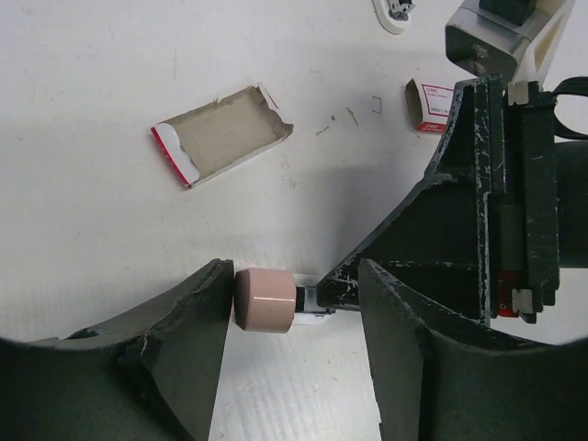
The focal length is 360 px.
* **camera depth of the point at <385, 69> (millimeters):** 280
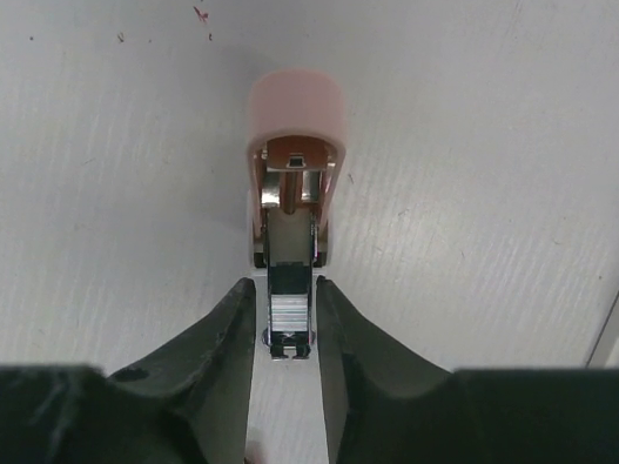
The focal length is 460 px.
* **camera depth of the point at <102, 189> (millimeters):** 159
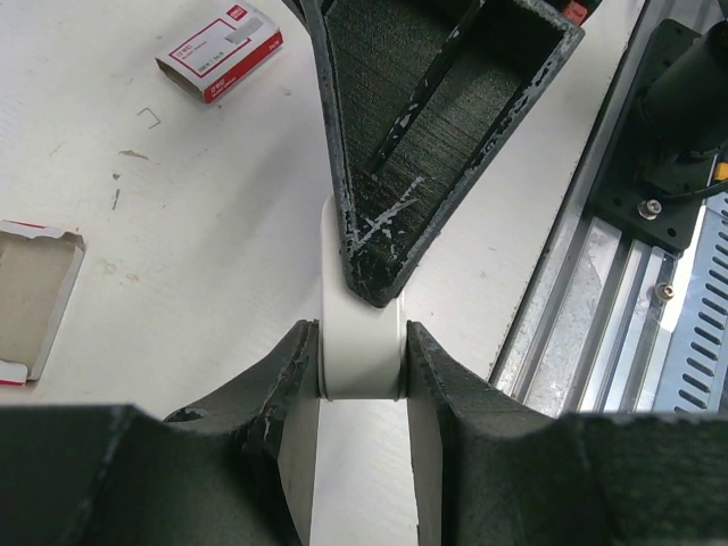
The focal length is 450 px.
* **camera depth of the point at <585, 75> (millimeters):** 324
